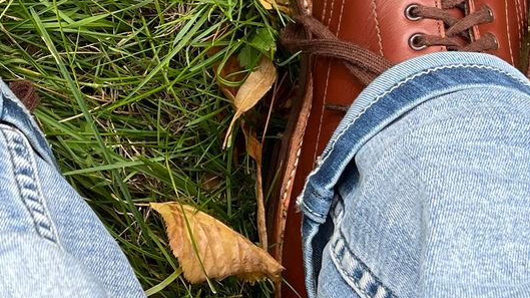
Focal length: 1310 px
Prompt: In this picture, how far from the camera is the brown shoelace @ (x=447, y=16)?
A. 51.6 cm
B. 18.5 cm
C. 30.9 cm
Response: A.

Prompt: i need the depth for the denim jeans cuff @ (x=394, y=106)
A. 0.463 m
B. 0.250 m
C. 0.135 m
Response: A.

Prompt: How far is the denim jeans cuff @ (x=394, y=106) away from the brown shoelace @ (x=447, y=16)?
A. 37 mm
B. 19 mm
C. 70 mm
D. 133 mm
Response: C.

